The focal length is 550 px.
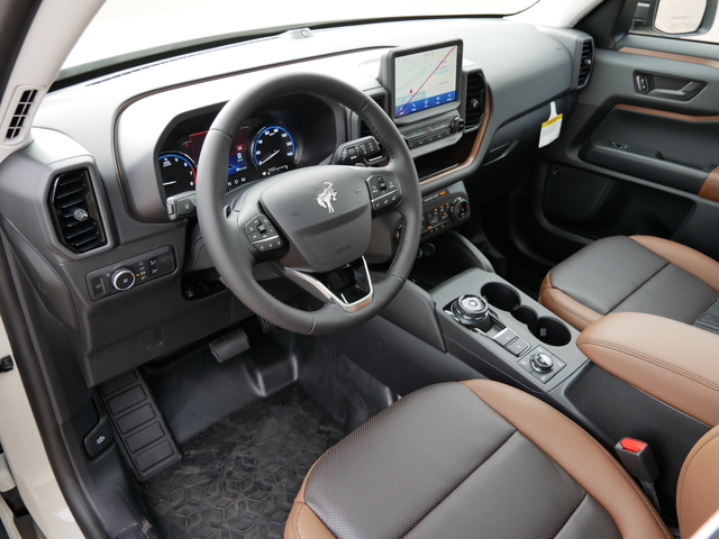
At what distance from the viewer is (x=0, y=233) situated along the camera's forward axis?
1130mm

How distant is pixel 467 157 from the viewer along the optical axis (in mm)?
1845

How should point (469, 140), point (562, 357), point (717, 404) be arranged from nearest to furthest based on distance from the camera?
point (717, 404)
point (562, 357)
point (469, 140)

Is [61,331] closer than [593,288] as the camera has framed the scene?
Yes

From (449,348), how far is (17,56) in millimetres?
1169

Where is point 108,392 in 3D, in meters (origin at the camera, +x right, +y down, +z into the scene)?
(-0.76, 0.37, 1.68)

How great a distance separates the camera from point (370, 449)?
3.62 feet

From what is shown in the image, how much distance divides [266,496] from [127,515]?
39 centimetres

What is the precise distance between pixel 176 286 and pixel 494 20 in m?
1.71

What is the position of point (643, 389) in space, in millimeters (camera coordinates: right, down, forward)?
(553, 233, 1077)

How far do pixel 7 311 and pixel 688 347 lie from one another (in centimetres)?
140

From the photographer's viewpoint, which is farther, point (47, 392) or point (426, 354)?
point (426, 354)

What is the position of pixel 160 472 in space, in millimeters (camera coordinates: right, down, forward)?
(-606, 616, 1677)

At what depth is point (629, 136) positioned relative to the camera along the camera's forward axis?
7.27 ft

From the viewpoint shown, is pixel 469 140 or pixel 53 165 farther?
pixel 469 140

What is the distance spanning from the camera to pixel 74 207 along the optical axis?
3.45 feet

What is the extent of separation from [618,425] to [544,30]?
1654 mm

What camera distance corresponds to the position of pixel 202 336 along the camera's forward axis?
1622 mm

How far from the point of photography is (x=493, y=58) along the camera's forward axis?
6.03 feet

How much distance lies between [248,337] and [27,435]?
0.84 m

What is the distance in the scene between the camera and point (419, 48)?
1.47 meters

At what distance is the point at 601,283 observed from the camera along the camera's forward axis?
1.67 m

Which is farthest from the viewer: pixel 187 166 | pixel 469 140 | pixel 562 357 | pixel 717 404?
pixel 469 140
